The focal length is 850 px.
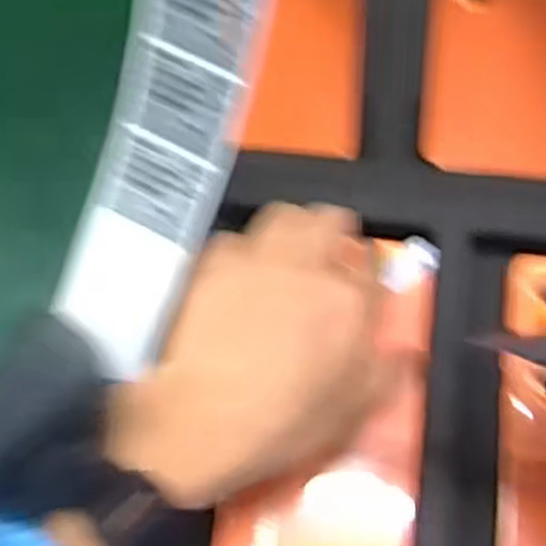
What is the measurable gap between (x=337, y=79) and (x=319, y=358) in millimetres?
216

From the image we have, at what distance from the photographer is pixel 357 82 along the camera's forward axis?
18.61 inches

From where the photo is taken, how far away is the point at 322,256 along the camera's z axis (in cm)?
32.9

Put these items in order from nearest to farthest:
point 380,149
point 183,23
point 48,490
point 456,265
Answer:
point 48,490 < point 183,23 < point 456,265 < point 380,149

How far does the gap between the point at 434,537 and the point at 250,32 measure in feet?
0.69

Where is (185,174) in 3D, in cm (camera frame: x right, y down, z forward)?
(-3.5, -3.9, 33.6)

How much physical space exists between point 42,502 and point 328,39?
314 millimetres

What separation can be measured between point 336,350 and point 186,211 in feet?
0.27

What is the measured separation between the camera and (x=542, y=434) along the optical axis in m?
0.37

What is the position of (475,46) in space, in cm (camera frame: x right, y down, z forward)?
(11.1, -12.5, 47.3)

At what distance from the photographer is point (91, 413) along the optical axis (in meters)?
0.27

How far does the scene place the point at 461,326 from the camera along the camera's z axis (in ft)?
1.23

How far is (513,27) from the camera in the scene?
479mm

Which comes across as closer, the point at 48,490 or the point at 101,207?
the point at 48,490

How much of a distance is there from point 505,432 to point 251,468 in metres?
0.13

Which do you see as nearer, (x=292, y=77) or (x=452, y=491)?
(x=452, y=491)

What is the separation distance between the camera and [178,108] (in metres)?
0.33

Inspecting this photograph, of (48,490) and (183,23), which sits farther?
(183,23)

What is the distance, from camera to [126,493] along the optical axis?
26.7 centimetres

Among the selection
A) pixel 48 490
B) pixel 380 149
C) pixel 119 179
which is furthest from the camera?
pixel 380 149

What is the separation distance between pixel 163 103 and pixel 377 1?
21.2 cm

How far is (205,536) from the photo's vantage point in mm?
351

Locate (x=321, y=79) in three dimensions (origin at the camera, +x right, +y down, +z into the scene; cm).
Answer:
(2.6, -10.6, 47.0)
